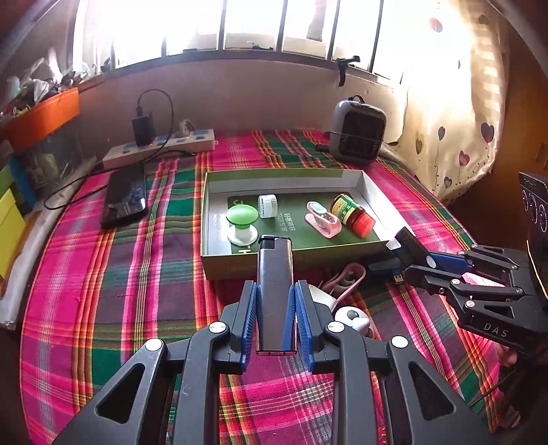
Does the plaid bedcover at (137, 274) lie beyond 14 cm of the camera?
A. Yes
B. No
A. Yes
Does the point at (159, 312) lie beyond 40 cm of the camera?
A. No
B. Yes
A. No
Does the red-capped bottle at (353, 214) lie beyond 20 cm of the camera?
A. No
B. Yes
B. Yes
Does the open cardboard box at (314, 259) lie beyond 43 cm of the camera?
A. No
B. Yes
A. No
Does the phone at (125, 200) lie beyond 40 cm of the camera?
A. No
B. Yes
A. No
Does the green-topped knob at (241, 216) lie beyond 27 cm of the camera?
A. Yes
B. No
B. No
